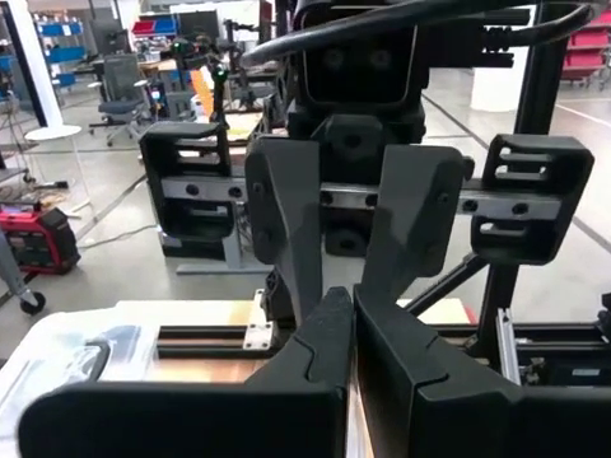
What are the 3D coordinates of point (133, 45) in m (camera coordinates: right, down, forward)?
(-2.205, -2.352, 5.264)

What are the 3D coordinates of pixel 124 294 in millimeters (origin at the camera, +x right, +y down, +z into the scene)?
(-1017, 367, 2306)

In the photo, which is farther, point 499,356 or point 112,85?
point 112,85

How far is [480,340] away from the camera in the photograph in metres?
0.73

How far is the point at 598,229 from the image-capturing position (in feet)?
9.05

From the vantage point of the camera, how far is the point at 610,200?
3.15 m

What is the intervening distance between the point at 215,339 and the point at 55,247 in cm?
211.0

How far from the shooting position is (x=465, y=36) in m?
0.16

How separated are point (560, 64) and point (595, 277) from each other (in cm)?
221.5

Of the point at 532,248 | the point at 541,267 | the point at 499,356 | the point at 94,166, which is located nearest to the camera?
the point at 532,248

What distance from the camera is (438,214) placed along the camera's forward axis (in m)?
0.16

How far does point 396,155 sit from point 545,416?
0.454 feet

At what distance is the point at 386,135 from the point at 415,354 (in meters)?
0.13

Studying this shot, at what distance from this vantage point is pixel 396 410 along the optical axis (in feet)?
0.22

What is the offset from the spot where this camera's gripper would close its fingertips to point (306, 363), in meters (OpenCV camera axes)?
(-0.011, 0.001, -0.046)

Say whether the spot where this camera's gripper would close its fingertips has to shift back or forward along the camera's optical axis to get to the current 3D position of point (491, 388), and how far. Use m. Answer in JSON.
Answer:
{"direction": "back", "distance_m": 0.056}

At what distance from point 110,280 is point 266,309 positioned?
6.435ft

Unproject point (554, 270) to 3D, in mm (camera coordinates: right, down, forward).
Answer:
(1452, 241, 2378)

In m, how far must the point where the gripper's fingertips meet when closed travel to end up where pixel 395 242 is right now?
0.05

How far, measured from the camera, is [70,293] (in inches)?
92.18

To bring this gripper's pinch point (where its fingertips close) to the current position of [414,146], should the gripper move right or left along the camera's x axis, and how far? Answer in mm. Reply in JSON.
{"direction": "right", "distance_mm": 32}

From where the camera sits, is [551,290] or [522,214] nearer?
[522,214]

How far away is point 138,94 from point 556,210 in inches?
224.09

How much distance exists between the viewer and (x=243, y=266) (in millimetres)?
2474

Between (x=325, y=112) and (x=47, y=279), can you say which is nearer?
(x=325, y=112)

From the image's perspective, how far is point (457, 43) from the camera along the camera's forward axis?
158 mm

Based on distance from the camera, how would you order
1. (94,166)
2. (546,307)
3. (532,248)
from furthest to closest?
1. (94,166)
2. (546,307)
3. (532,248)
